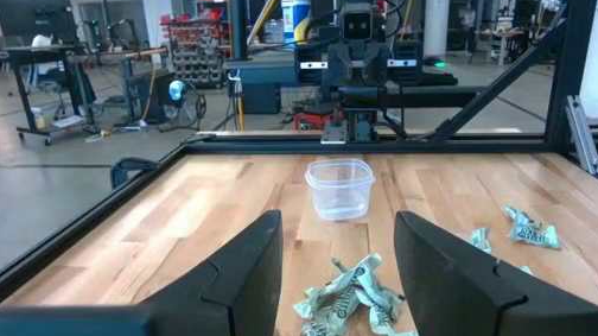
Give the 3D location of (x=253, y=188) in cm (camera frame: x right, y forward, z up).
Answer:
(-5.6, 47.1, -2.5)

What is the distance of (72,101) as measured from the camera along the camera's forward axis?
3128 mm

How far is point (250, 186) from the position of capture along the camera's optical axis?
47.5 cm

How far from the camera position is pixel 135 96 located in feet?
10.447

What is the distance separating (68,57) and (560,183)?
3.450m

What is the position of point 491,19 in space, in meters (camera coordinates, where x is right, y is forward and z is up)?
(1.627, 3.171, 1.251)

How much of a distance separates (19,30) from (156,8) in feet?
3.522

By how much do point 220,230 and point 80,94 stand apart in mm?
3293

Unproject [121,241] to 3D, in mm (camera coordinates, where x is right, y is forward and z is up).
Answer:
(-176, 385, -73)

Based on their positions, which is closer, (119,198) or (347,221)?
(347,221)

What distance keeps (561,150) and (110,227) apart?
0.632 metres

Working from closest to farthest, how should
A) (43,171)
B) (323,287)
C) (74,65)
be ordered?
1. (323,287)
2. (43,171)
3. (74,65)

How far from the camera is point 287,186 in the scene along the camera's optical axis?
471mm

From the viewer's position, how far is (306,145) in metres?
0.596

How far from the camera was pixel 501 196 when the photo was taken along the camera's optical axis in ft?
1.398

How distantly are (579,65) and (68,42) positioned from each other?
11.556 ft

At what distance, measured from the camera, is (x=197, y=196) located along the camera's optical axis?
459 mm

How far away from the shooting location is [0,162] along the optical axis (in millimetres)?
2625

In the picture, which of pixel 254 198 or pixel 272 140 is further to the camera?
pixel 272 140

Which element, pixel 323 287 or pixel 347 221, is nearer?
pixel 323 287

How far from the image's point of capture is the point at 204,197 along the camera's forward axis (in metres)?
0.456

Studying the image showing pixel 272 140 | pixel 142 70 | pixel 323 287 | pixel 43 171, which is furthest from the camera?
pixel 142 70

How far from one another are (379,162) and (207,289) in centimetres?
49.4
